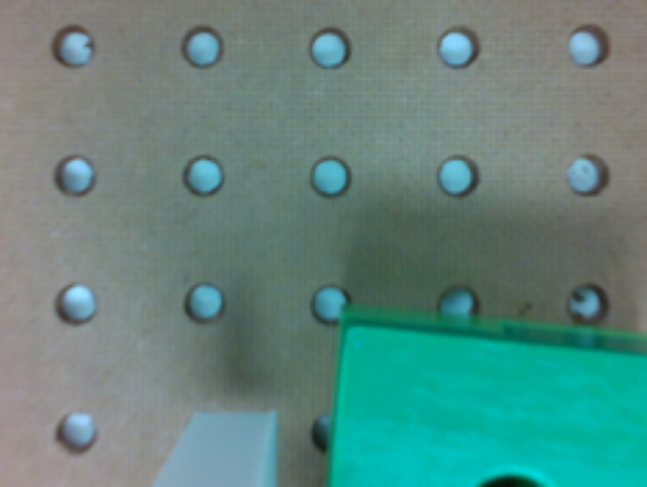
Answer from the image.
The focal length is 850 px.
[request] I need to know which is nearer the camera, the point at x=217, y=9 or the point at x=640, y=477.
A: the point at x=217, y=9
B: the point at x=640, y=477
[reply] B
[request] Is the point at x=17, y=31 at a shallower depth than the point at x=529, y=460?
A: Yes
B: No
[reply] B
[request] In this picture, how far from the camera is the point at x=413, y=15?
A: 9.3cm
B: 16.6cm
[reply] B
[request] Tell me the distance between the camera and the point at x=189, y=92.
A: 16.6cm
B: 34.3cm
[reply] A
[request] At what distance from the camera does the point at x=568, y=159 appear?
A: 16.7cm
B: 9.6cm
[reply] A
